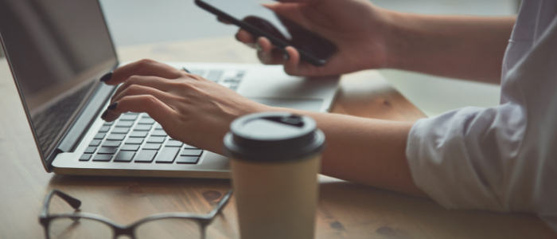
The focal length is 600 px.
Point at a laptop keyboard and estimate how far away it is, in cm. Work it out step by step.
Pixel: (149, 135)
Opposite edges: (79, 160), (243, 74)
Size in the image = sqrt((243 - 79)^2 + (160 - 74)^2) = 185 px
Physical size: about 23.9 cm
Depth = focal length * physical size / size in the image = 600 * 23.9 / 185 = 77.5 cm
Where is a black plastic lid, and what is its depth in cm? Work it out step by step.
Pixel: (273, 137)
Opposite edges: (224, 139), (324, 136)
Size in the image = sqrt((324 - 224)^2 + (139 - 136)^2) = 100 px
Physical size: about 8.4 cm
Depth = focal length * physical size / size in the image = 600 * 8.4 / 100 = 50.4 cm
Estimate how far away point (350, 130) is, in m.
0.714
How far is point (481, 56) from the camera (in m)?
1.002
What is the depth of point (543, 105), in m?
0.626
